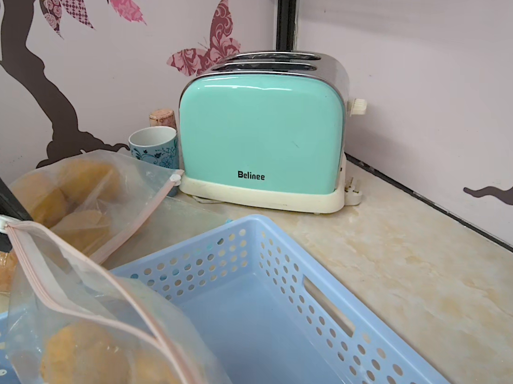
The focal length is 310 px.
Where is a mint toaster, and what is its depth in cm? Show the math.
Location: (265, 109)
Opposite edges: (179, 118), (344, 136)
Size in pixels = √((344 - 179)² + (136 - 118)²) = 166 px
Physical size ≈ 24.0 cm
Distance = focal length × physical size / size in pixels = 310 × 24.0 / 166 = 44.8 cm
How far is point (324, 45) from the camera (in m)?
0.64
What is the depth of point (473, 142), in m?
0.45
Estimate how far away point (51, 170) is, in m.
0.44
